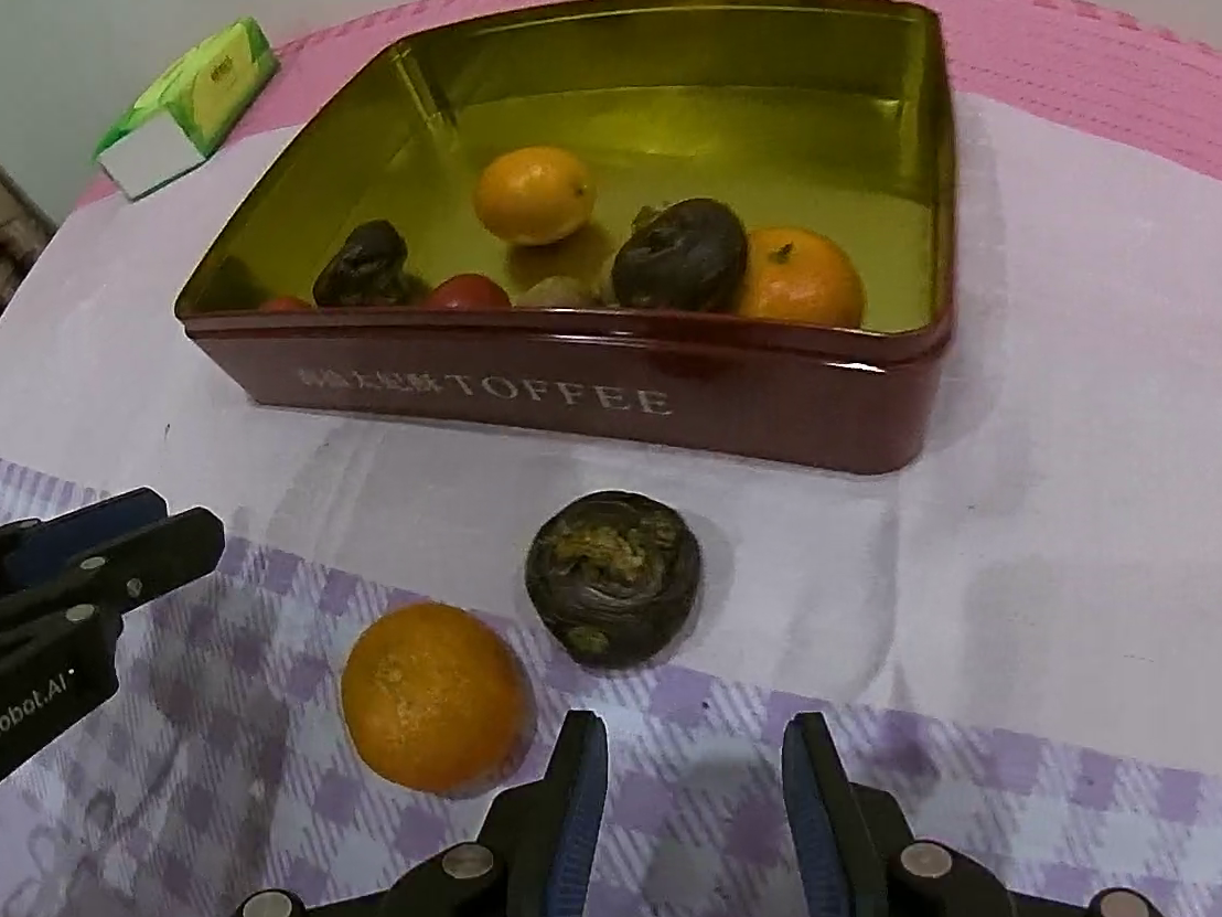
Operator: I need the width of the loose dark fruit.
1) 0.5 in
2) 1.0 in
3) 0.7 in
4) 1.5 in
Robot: 4
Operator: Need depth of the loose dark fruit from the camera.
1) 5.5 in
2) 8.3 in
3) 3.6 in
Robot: 1
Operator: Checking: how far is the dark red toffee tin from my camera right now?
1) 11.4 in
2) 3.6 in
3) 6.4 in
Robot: 3
